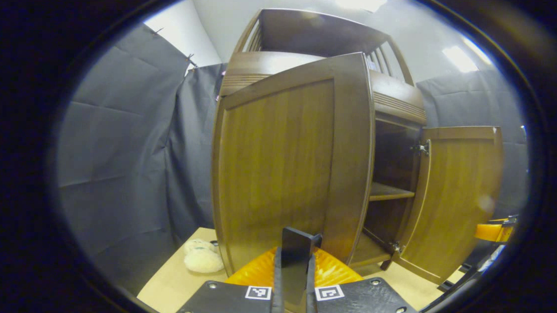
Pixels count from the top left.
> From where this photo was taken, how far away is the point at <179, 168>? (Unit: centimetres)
75 cm
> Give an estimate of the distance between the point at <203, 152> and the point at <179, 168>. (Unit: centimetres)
18 cm
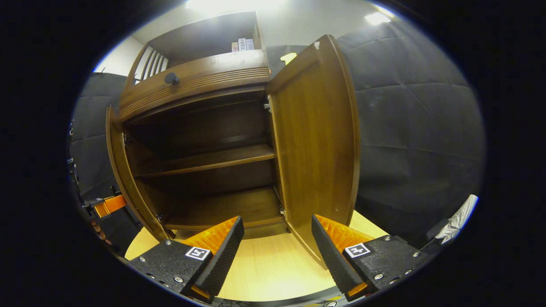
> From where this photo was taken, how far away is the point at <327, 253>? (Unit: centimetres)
8 cm
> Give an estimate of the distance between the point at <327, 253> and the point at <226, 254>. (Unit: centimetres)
8 cm
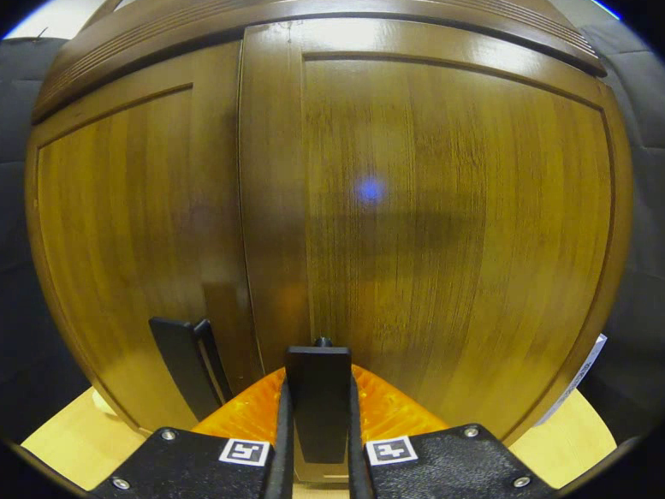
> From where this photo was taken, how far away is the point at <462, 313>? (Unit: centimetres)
19 cm
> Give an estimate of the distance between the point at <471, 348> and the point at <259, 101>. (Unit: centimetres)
27 cm
